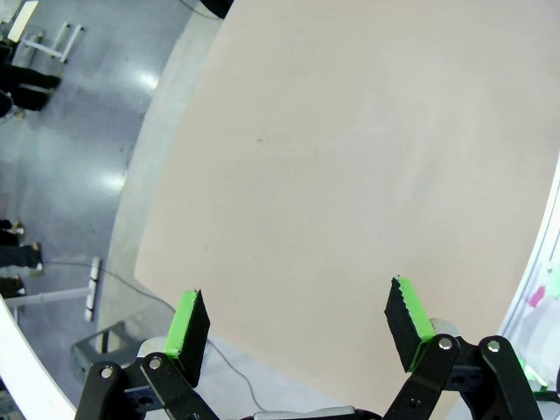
Operator: Compare the spot at pixel (37, 45) with the spot at pixel (151, 131): which one is closer to the camera? Reply in plain English.
Robot: the spot at pixel (151, 131)
Operator: Estimate how far from the lens the spot at pixel (350, 237) is. Reply in plain English.
Robot: 42.7cm.
Operator: The spot at pixel (476, 99) and the spot at pixel (191, 142): distance? Reply in plain English.
Robot: About 46.1cm apart.
Operator: The spot at pixel (191, 142) — depth? Reply in plain English.
Robot: Looks like 53.0cm.
Operator: Estimate the extra distance from the camera to the spot at pixel (337, 27) compared with the spot at pixel (476, 99). Reply in plain English.
Robot: The spot at pixel (337, 27) is 7.5cm farther back.
Operator: Let me know the depth of the spot at pixel (379, 374). Reply in plain English.
Robot: Its depth is about 40.3cm.
